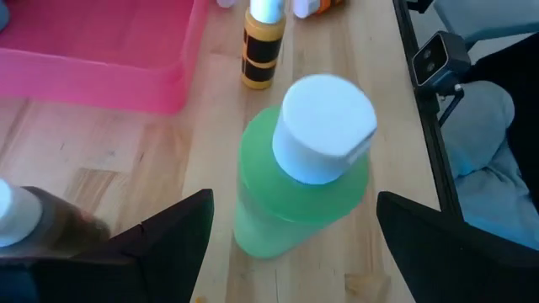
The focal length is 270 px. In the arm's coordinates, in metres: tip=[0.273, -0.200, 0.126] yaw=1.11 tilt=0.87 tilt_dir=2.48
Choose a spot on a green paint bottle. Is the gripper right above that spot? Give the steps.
Green paint bottle: pixel (299, 182)
Going straight down, the gripper lands at: (297, 201)
Offset right in the picture ≈ -0.006 m
Offset up in the picture ≈ -0.002 m
Picture right, in the arm's axes = (cos(yaw), sin(yaw)) = (cos(1.11), sin(1.11)) = (0.445, 0.896)
Picture up, in the arm's axes = (-sin(yaw), cos(yaw)) = (-0.896, 0.445)
Move = offset right × picture right + offset up × picture up = -0.006 × (0.445, 0.896) + (-0.002) × (-0.896, 0.445) = (-0.001, -0.006) m
Target = tip + move = (0.273, -0.200) + (-0.001, -0.006) = (0.272, -0.206) m
Distance to move = √((-0.001)² + (-0.006)²) = 0.006 m
Lined up (within 0.02 m)? 0.006 < 0.02, so yes
